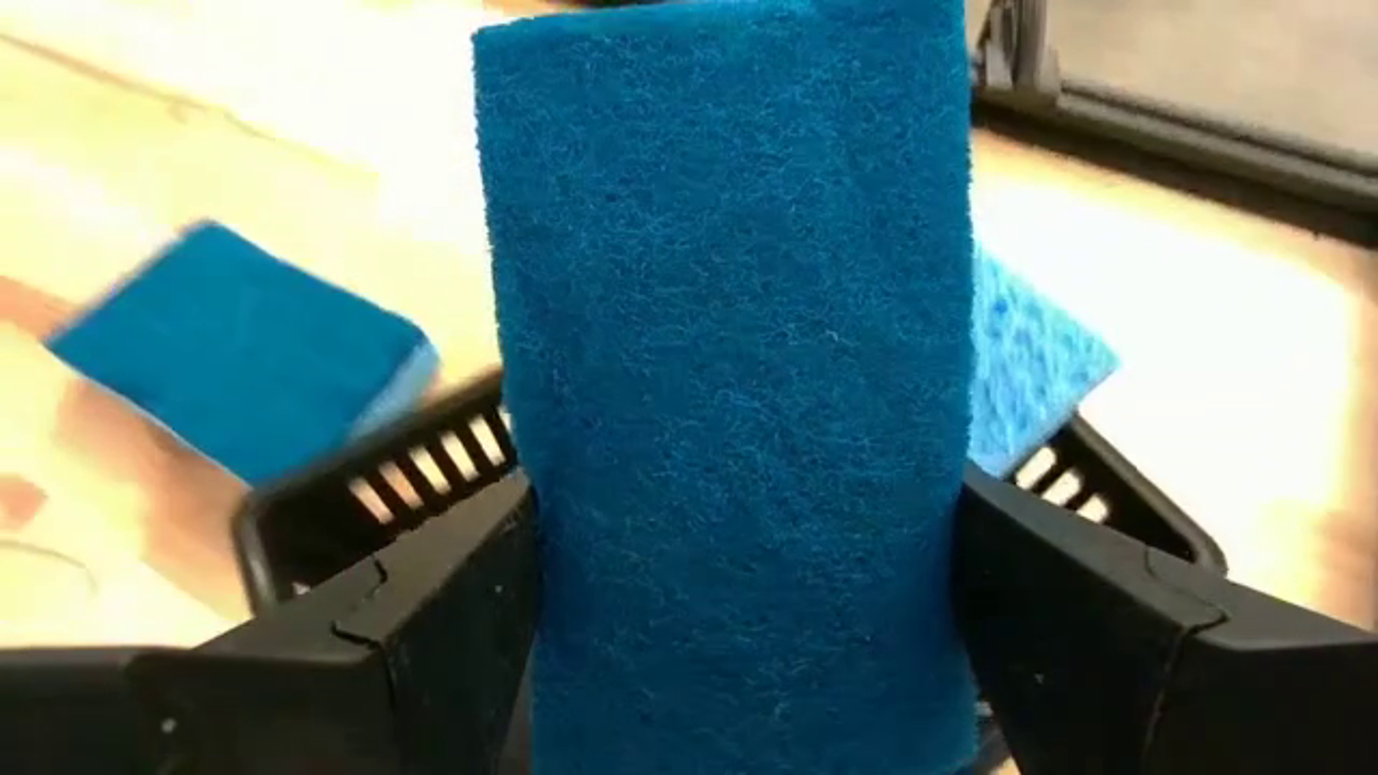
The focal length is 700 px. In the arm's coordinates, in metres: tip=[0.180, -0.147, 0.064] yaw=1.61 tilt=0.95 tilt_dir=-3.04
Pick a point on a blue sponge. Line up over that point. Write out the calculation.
Blue sponge: at (733, 367)
Spot straight below the gripper: (751, 504)
Error right in the image: about -0.002 m
Error up in the image: about 0.003 m
Image right, in the arm's axes = (cos(yaw), sin(yaw)) = (cos(1.61), sin(1.61)) = (-0.039, 0.999)
Image up, in the arm's axes = (-sin(yaw), cos(yaw)) = (-0.999, -0.039)
Move = error right * image right + error up * image up = -0.002 * (-0.039, 0.999) + 0.003 * (-0.999, -0.039) = (-0.003, -0.002) m
Goal = tip + move = (0.180, -0.147) + (-0.003, -0.002) = (0.177, -0.149) m
Length of the move = sqrt((-0.003)^2 + (-0.002)^2) = 0.004 m
Lined up to begin with (within 0.02 m)? 0.004 < 0.02, so yes
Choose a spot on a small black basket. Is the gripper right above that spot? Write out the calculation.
Small black basket: at (345, 517)
Spot straight below the gripper: (751, 504)
Error right in the image: about -0.089 m
Error up in the image: about 0.017 m
Image right, in the arm's axes = (cos(yaw), sin(yaw)) = (cos(1.61), sin(1.61)) = (-0.039, 0.999)
Image up, in the arm's axes = (-sin(yaw), cos(yaw)) = (-0.999, -0.039)
Move = error right * image right + error up * image up = -0.089 * (-0.039, 0.999) + 0.017 * (-0.999, -0.039) = (-0.014, -0.090) m
Goal = tip + move = (0.180, -0.147) + (-0.014, -0.090) = (0.166, -0.237) m
Length of the move = sqrt((-0.014)^2 + (-0.090)^2) = 0.091 m
Lined up (within 0.02 m)? 0.091 >= 0.02, so no
